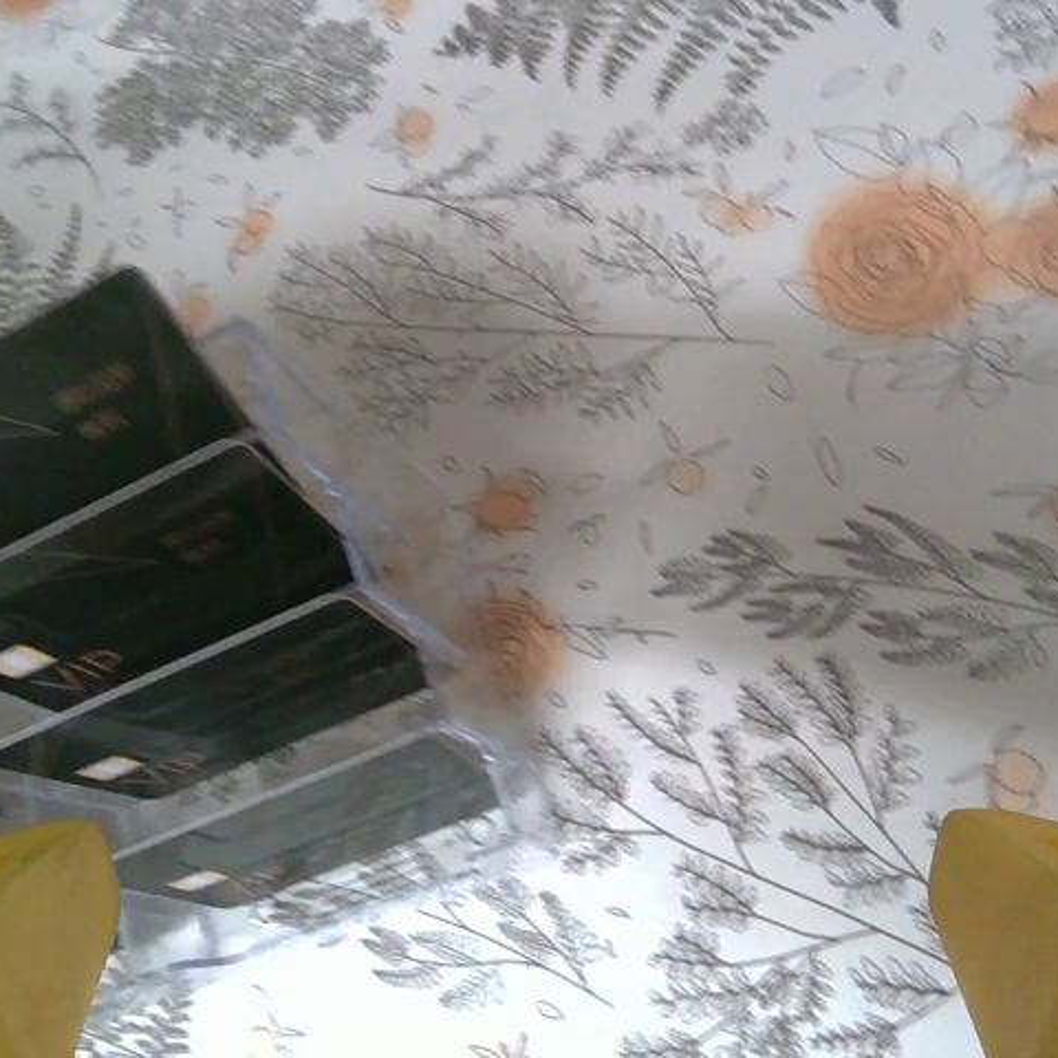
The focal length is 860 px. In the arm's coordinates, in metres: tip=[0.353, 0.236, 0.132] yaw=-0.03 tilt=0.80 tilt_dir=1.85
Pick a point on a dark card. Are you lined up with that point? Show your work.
Dark card: pixel (327, 666)
Where the gripper would land if it went straight down: (668, 827)
Offset right in the image ≈ -0.066 m
Offset up in the image ≈ 0.035 m
Image right, in the arm's axes = (cos(yaw), sin(yaw)) = (cos(-0.03), sin(-0.03)) = (1.000, -0.030)
Image up, in the arm's axes = (-sin(yaw), cos(yaw)) = (0.030, 1.000)
Move = offset right * image right + offset up * image up = -0.066 * (1.000, -0.030) + 0.035 * (0.030, 1.000) = (-0.065, 0.037) m
Target = tip + move = (0.353, 0.236) + (-0.065, 0.037) = (0.288, 0.273) m
Distance to move = sqrt((-0.065)^2 + 0.037^2) = 0.075 m
Lined up (within 0.02 m)? 0.075 >= 0.02, so no
